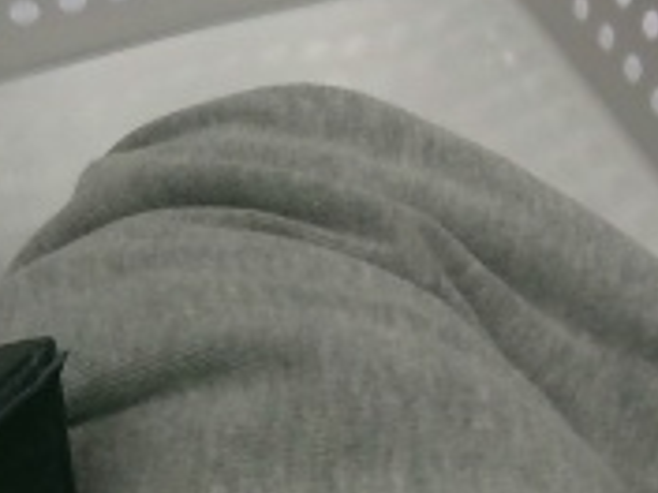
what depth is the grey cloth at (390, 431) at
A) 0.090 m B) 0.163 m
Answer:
A)
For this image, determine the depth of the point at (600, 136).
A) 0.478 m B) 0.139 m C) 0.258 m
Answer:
C)
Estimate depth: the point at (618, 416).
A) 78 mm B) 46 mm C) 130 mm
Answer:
C)
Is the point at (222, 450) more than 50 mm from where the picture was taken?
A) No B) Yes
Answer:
B)
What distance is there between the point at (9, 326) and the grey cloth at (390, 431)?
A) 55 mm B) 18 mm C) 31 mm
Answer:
A)
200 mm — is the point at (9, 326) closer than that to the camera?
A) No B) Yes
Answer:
B)
